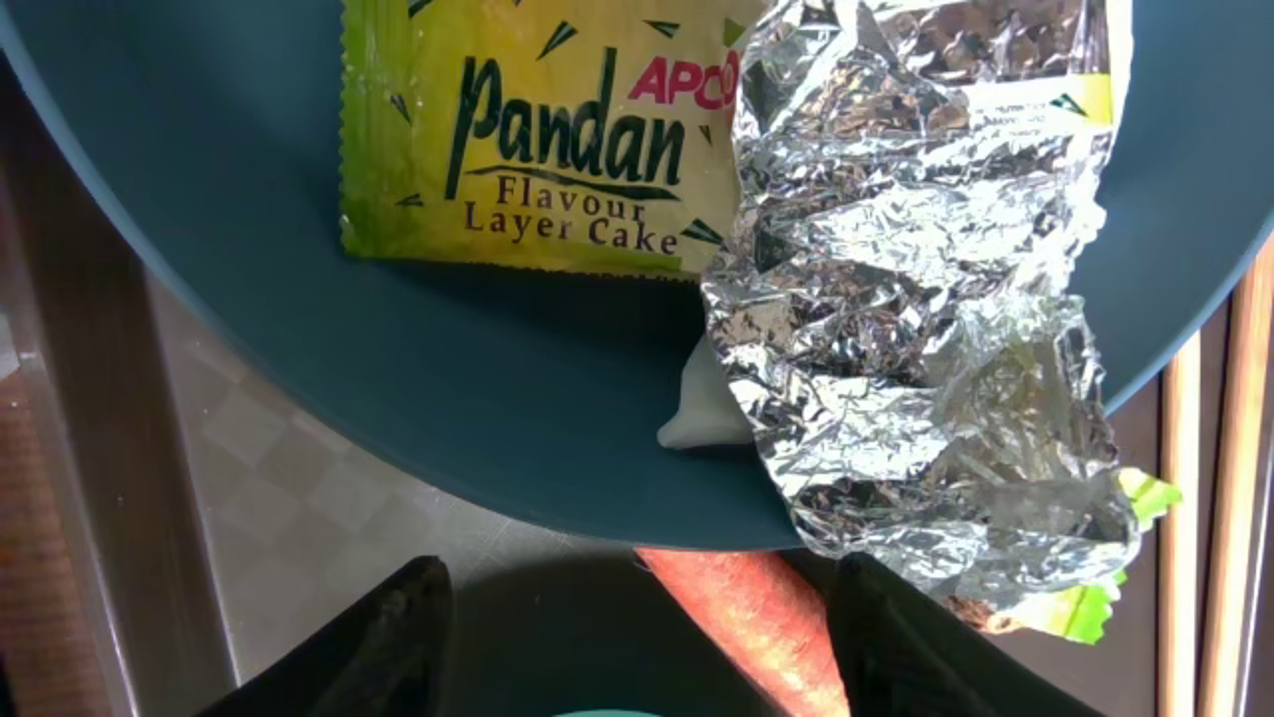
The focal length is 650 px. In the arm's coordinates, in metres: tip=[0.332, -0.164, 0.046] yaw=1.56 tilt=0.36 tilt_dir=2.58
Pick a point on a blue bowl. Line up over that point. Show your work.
Blue bowl: pixel (496, 417)
Spot straight below the gripper: (593, 477)
Gap right in the picture: about -0.019 m
Gap up in the picture: about 0.022 m
Picture right, in the arm's axes = (cos(yaw), sin(yaw)) = (cos(1.56), sin(1.56)) = (0.011, 1.000)
Picture up, in the arm's axes = (-sin(yaw), cos(yaw)) = (-1.000, 0.011)
Move = gap right * picture right + gap up * picture up = -0.019 * (0.011, 1.000) + 0.022 * (-1.000, 0.011) = (-0.022, -0.019) m
New position = tip + move = (0.332, -0.164) + (-0.022, -0.019) = (0.310, -0.183) m
Length of the move = sqrt((-0.022)^2 + (-0.019)^2) = 0.029 m
Lined up before moving (within 0.02 m)? 0.029 >= 0.02, so no
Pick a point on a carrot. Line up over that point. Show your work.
Carrot: pixel (737, 590)
Spot straight below the gripper: (593, 477)
Gap right in the picture: about 0.027 m
Gap up in the picture: about -0.019 m
Picture right, in the arm's axes = (cos(yaw), sin(yaw)) = (cos(1.56), sin(1.56)) = (0.011, 1.000)
Picture up, in the arm's axes = (-sin(yaw), cos(yaw)) = (-1.000, 0.011)
Move = gap right * picture right + gap up * picture up = 0.027 * (0.011, 1.000) + (-0.019) * (-1.000, 0.011) = (0.019, 0.027) m
New position = tip + move = (0.332, -0.164) + (0.019, 0.027) = (0.351, -0.137) m
Length of the move = sqrt(0.019^2 + 0.027^2) = 0.033 m
Lined up before moving (within 0.02 m)? 0.033 >= 0.02, so no
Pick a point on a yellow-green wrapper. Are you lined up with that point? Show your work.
Yellow-green wrapper: pixel (536, 140)
Spot straight below the gripper: (593, 477)
Gap right in the picture: about -0.012 m
Gap up in the picture: about 0.069 m
Picture right, in the arm's axes = (cos(yaw), sin(yaw)) = (cos(1.56), sin(1.56)) = (0.011, 1.000)
Picture up, in the arm's axes = (-sin(yaw), cos(yaw)) = (-1.000, 0.011)
Move = gap right * picture right + gap up * picture up = -0.012 * (0.011, 1.000) + 0.069 * (-1.000, 0.011) = (-0.069, -0.011) m
New position = tip + move = (0.332, -0.164) + (-0.069, -0.011) = (0.263, -0.175) m
Length of the move = sqrt((-0.069)^2 + (-0.011)^2) = 0.070 m
Lined up (within 0.02 m)? 0.070 >= 0.02, so no
